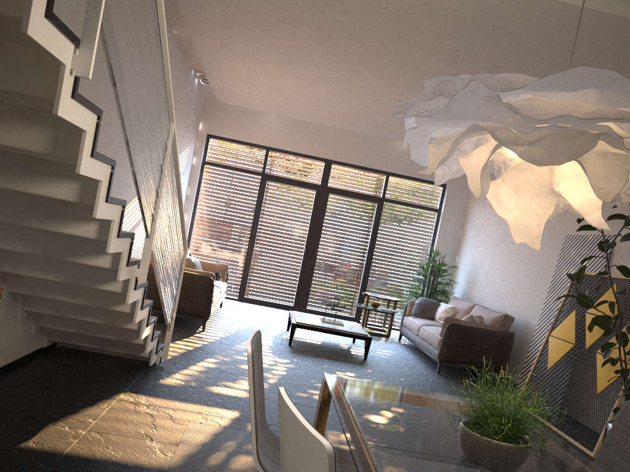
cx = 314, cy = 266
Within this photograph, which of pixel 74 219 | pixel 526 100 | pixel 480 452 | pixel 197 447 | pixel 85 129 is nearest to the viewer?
pixel 526 100

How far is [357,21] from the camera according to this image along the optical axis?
5.04 meters

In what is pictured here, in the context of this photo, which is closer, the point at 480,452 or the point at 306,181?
the point at 480,452

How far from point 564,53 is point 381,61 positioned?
189 centimetres

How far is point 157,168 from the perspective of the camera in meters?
3.19

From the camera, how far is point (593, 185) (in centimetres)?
151

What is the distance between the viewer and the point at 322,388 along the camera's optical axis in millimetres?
2606

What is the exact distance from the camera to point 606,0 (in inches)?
158

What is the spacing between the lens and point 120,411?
3.58 meters

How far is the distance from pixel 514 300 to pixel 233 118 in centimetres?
575

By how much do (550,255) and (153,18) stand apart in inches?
228

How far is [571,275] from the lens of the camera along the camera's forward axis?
5146 millimetres

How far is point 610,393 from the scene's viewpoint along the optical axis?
523 cm

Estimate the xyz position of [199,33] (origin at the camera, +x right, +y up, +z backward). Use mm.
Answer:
(-1320, 2649, -6201)

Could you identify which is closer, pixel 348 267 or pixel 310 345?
pixel 310 345

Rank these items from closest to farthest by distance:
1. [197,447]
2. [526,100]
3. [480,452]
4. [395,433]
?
[526,100]
[480,452]
[395,433]
[197,447]

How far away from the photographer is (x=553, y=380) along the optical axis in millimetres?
5650

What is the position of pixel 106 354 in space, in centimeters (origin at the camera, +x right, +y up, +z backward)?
(-185, -79, -483)

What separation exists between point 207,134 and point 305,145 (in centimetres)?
179

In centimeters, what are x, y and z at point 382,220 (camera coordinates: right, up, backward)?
(128, 87, -1032)

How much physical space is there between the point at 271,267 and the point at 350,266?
1500mm

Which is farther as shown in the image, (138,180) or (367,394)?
(138,180)

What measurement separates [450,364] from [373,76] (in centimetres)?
371
